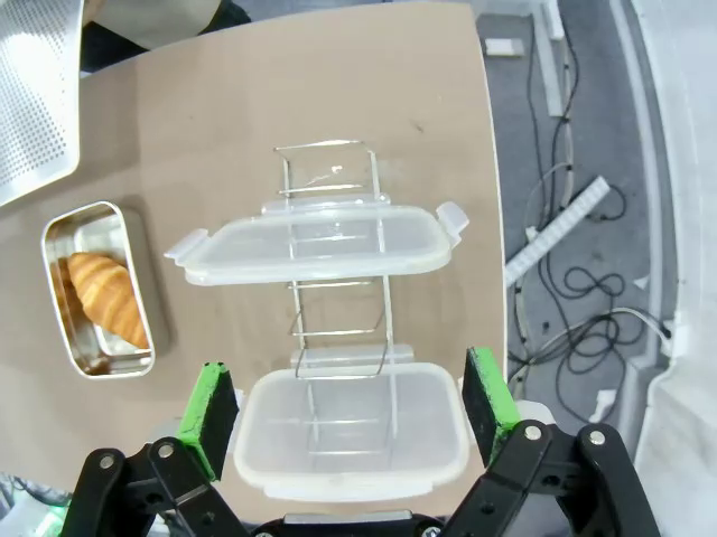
depth margin pixel (701, 349) over pixel (127, 341): 59.8 centimeters
pixel (43, 402) z distance from camera: 46.2 centimeters
pixel (384, 216) vs pixel (614, 342) farther: Pixel (614, 342)
